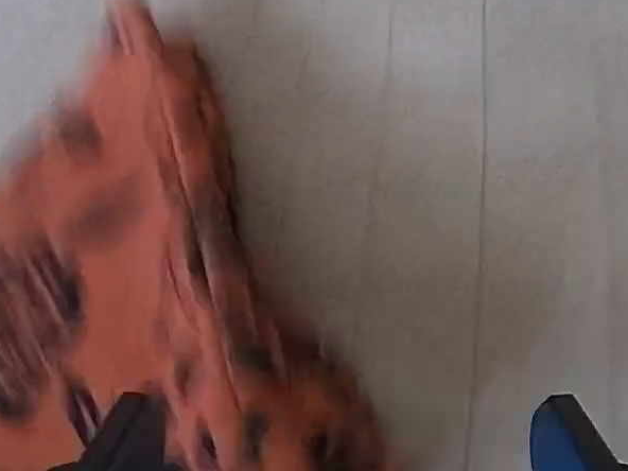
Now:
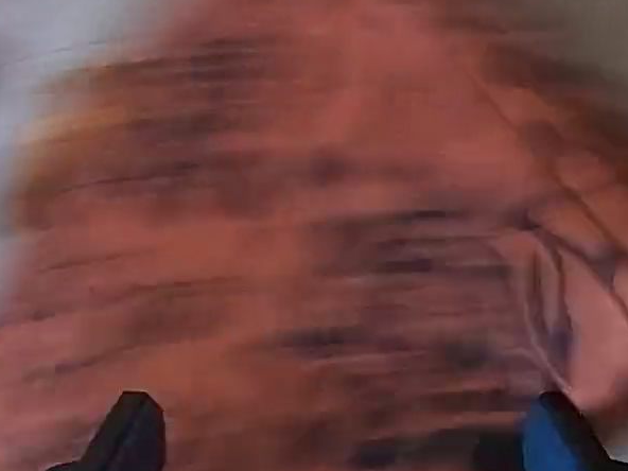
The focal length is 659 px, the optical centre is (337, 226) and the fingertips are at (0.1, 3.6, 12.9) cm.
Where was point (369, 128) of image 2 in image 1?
[116, 348]
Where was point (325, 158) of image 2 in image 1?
[86, 373]
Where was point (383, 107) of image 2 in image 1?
[127, 330]
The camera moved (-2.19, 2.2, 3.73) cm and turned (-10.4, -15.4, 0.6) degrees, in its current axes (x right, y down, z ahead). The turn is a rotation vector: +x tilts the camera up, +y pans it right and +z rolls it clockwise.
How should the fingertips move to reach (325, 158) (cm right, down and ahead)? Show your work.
Same point in image 1: (86, 373)
Lens distortion: too large to triangulate
Estimated depth ≈ 20.2 cm
Right of the camera = (x − centre x) × depth / focal length = (325 − 337) × 20.2 / 659 = -0.4 cm
Down from the camera = (y − centre y) × depth / focal length = (158 − 226) × 20.2 / 659 = -2.1 cm
From the fingertips = (right, down, depth) − fingertips = (-0.4, -2.1, 20.2) − (0.1, 3.6, 12.9) = (-0.5, -5.7, 7.3) cm
Is that point where the fingertips would close? no
